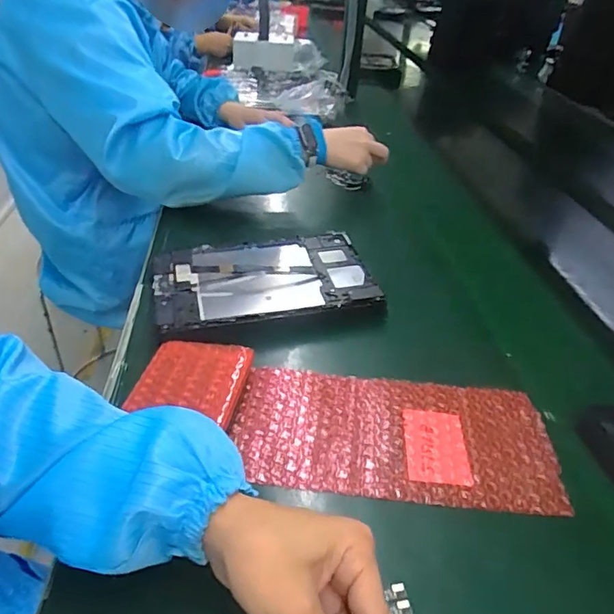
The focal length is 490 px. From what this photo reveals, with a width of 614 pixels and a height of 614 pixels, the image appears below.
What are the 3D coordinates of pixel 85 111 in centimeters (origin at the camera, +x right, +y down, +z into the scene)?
(-31.3, -27.6, 69.7)

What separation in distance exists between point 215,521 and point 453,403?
0.829ft

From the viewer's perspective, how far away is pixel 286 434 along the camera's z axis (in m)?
0.407

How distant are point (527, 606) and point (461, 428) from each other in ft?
0.430

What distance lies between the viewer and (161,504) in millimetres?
254

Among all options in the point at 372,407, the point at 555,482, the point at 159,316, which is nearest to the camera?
the point at 555,482

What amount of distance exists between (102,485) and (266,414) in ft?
0.550

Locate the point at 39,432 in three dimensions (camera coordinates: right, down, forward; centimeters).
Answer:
(-15.8, 7.4, 29.3)

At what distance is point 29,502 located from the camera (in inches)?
11.14

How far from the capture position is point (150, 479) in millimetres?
257

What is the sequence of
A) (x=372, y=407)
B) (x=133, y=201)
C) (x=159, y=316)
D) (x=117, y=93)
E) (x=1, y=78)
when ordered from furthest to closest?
(x=133, y=201), (x=1, y=78), (x=117, y=93), (x=159, y=316), (x=372, y=407)

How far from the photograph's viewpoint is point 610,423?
41.0 centimetres

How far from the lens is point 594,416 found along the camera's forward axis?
0.418 meters

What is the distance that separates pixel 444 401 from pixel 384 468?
0.091 meters

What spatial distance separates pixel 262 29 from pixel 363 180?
65.2 centimetres

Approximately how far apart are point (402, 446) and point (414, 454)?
0.011 m

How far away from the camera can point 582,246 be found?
82.4cm

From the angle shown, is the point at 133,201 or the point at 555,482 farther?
the point at 133,201

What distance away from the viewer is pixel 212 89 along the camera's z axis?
99.4 centimetres

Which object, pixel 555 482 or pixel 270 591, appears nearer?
pixel 270 591

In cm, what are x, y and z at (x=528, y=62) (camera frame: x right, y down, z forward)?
(76.5, -84.5, 170.6)

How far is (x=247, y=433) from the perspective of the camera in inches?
15.99
